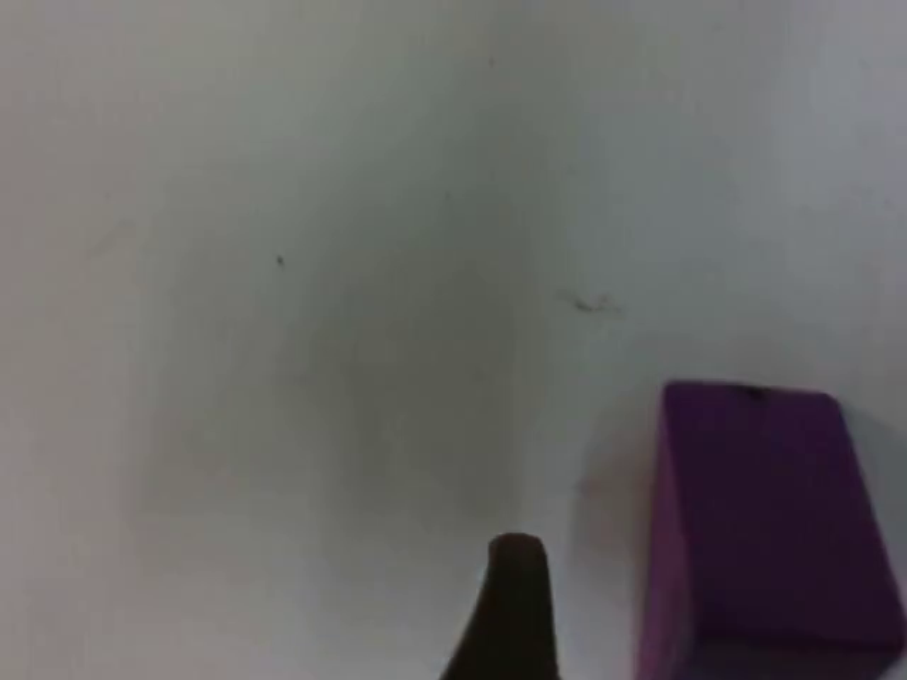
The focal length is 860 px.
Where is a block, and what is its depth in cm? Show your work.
Location: (765, 526)
Edge pixels: (651, 530), (879, 530)
Apparent size = 879 - 651 = 228 px
True size ≈ 3.2 cm
Depth = focal length · true size / apparent size = 860 · 3.2 / 228 = 12.1 cm
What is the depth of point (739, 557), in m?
0.117
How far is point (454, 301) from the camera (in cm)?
14.1
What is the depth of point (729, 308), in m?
0.142
